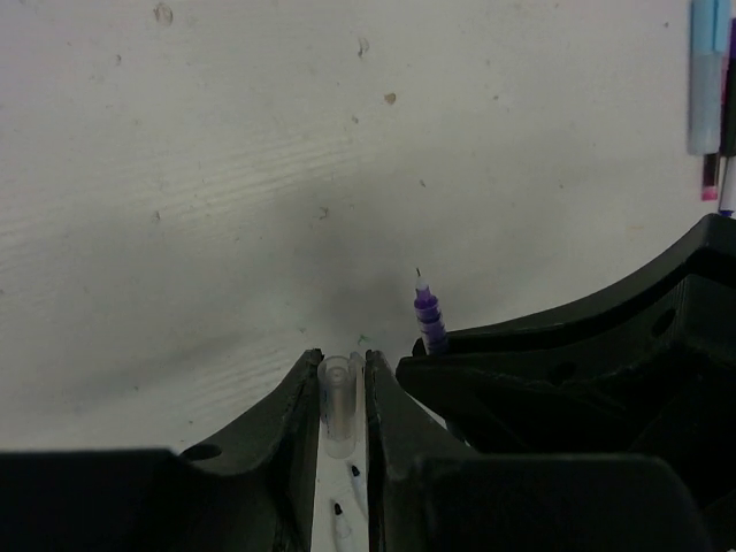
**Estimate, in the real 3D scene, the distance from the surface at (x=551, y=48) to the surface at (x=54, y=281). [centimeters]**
roughly 29.4 cm

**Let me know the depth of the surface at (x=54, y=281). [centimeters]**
I'd estimate 17.1 cm.

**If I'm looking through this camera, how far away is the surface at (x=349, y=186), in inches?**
Its depth is about 8.8 in.

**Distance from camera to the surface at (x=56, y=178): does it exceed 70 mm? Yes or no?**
Yes.

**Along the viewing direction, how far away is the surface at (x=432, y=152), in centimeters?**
I'd estimate 24.3 cm.

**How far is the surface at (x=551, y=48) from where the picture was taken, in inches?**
Its depth is about 10.9 in.

